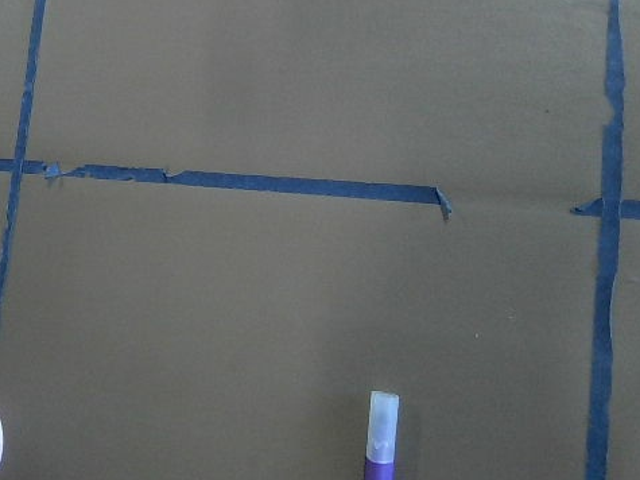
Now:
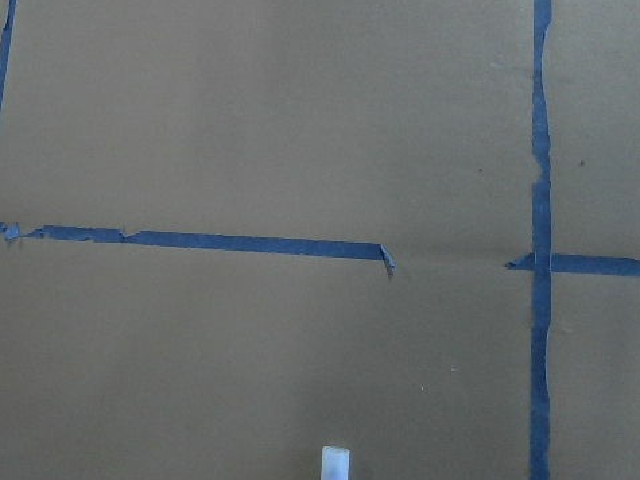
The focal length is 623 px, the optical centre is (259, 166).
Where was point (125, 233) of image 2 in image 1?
[169, 174]
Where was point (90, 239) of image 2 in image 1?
[132, 179]
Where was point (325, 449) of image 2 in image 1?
[374, 394]
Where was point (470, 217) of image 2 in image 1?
[534, 161]
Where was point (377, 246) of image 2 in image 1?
[434, 189]
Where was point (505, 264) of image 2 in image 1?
[571, 210]
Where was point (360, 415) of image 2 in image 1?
[410, 361]
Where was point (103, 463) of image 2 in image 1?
[145, 401]
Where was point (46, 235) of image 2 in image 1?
[87, 174]
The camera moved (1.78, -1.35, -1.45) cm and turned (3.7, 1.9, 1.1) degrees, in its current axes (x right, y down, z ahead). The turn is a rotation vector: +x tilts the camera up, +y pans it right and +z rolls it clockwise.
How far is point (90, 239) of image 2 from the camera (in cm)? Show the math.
Same point in image 1: (132, 179)
Lens distortion: small
With the camera's turn undone = (132, 179) rotated by (-3.7, -1.9, -1.1) degrees = (110, 222)
Parallax in x = 110 - 90 = 20 px
Pixels from centre = 110 - 259 = -149 px
Depth = (focal length * move right - pixels from centre * move ahead) / parallax = (623 * 1.78 - (-149) * (-1.45)) / 20 = (1108.94 - 216.05) / 20 = 892.89 / 20 = 44.6 cm
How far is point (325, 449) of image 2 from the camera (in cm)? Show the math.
Same point in image 1: (374, 394)
Lens distortion: small
With the camera's turn undone = (374, 394) rotated by (-3.7, -1.9, -1.1) degrees = (360, 437)
Parallax in x = 360 - 325 = 35 px
Pixels from centre = 360 - 259 = 101 px
Depth = (focal length * move right - pixels from centre * move ahead) / parallax = (623 * 1.78 - 101 * (-1.45)) / 35 = (1108.94 - (-146.45)) / 35 = 1255.39 / 35 = 35.9 cm
